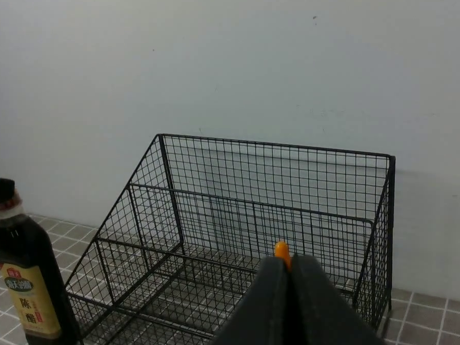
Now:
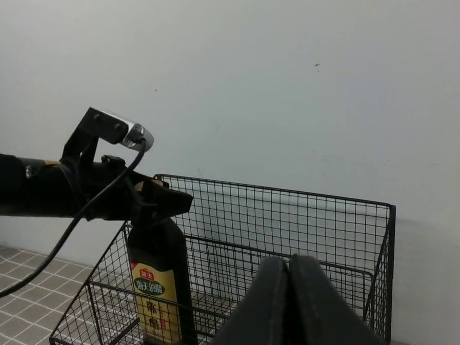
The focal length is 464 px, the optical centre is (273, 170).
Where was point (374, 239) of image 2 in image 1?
[374, 189]
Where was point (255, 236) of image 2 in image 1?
[257, 191]
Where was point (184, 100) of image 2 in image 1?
[182, 58]
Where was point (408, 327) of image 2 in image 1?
[409, 274]
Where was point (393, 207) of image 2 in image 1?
[392, 157]
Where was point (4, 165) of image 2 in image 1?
moved
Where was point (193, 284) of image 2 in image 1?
[198, 239]
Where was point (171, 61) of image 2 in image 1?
[167, 17]
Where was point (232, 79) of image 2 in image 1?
[229, 34]
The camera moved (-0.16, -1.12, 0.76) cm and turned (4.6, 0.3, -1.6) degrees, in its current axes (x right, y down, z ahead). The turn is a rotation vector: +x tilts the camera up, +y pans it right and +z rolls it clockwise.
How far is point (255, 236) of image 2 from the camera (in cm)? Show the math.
Match in image 1: (257, 191)
Lens distortion: small
Without the rotation = (257, 191) rotated by (-4.6, -0.3, 1.6) degrees = (253, 228)
Disparity in y = 228 - 236 = -8 px, too small to triangulate
Estimated depth: about 74.1 cm
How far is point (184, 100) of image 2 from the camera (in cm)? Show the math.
Match in image 1: (182, 58)
Lens distortion: small
Without the rotation = (182, 58) rotated by (-4.6, -0.3, 1.6) degrees = (184, 94)
Disparity in y = 94 - 100 = -6 px, too small to triangulate
Estimated depth: about 71.2 cm
